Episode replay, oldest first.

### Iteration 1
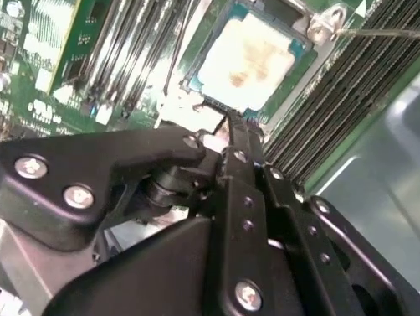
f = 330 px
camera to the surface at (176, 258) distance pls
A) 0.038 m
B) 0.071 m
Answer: B) 0.071 m
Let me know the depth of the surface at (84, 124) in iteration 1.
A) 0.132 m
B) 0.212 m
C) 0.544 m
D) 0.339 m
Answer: B) 0.212 m

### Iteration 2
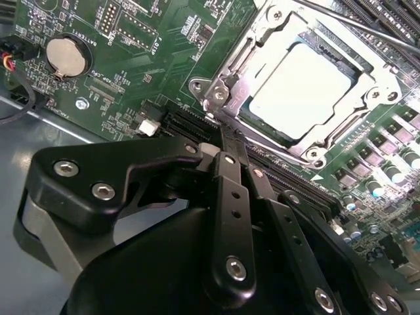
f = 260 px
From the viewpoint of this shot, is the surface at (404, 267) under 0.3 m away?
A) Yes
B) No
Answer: A) Yes
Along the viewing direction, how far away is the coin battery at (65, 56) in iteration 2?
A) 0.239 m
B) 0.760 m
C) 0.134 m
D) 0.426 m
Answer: C) 0.134 m
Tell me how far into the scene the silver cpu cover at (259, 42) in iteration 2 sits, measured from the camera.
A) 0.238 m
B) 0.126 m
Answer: B) 0.126 m
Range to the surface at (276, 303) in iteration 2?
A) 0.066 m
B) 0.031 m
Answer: A) 0.066 m
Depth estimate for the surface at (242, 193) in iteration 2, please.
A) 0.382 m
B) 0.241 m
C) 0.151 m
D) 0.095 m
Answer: D) 0.095 m
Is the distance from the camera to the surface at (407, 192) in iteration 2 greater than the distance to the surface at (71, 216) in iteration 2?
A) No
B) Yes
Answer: B) Yes
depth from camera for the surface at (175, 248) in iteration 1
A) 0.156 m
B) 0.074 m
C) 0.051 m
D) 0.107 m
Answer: B) 0.074 m
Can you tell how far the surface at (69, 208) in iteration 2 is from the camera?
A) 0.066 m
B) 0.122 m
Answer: A) 0.066 m
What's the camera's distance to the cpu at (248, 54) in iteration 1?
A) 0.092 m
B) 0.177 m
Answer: B) 0.177 m
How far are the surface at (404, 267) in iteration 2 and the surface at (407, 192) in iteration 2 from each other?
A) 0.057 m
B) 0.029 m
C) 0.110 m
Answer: A) 0.057 m
